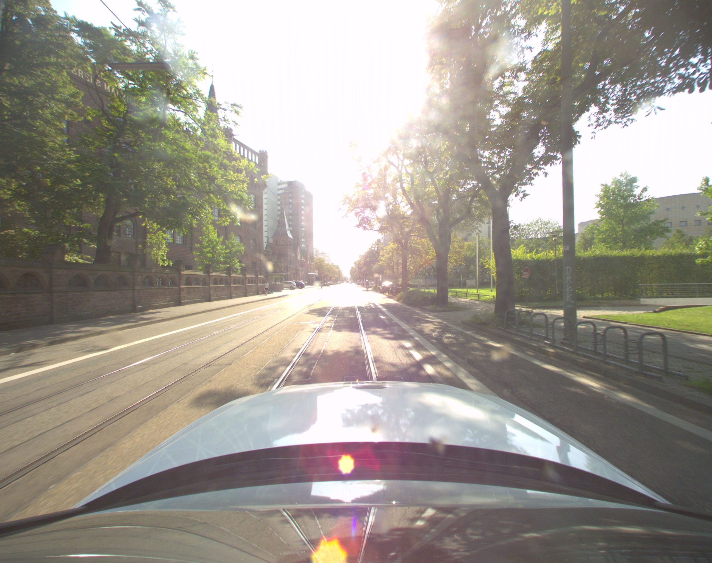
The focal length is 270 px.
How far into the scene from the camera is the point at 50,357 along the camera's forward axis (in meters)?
5.81

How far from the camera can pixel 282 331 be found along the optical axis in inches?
325

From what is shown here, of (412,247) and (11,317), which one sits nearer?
(11,317)

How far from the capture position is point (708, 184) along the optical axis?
1008 cm

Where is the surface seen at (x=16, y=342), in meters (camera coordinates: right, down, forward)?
(-9.11, 1.63, 7.04)

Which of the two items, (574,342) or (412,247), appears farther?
(412,247)

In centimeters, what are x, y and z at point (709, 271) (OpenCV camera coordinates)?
(2304, -54, 1759)

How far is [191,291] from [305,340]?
14.8 meters

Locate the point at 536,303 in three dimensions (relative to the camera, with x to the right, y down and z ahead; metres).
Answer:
(10.27, 1.38, 15.60)

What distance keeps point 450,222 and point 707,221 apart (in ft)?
32.8

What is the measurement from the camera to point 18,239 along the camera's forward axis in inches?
545

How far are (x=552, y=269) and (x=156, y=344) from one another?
20.8 m

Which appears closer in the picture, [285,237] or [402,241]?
[402,241]

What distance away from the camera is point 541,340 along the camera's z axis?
6783 mm

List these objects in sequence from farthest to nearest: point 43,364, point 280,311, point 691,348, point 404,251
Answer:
point 404,251
point 280,311
point 691,348
point 43,364

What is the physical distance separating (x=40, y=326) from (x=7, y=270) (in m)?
2.03

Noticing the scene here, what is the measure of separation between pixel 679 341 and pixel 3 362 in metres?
15.3

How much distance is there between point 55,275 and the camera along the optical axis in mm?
9575

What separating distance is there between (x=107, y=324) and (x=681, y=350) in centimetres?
1690

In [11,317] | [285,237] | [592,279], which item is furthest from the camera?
[285,237]

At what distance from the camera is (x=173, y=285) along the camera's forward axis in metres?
16.3

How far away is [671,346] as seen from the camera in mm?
5974

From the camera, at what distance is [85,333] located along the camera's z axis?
8344mm
